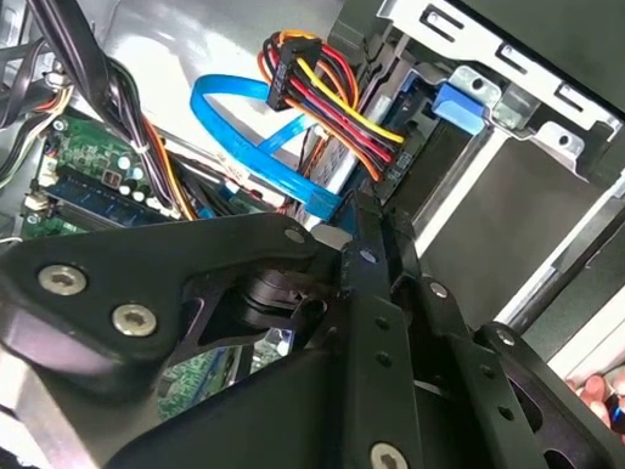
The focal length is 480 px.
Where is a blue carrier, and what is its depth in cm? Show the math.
Pixel: (459, 101)
Opposite edges: (435, 95), (483, 121)
Apparent size = √((483 − 435)² + (121 − 95)²) = 55 px
True size ≈ 1.7 cm
Distance from the camera = focal length × true size ÷ apparent size = 480 × 1.7 ÷ 55 = 14.8 cm
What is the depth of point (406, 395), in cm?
7.8
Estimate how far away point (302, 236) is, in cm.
11.8
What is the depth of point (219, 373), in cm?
35.4
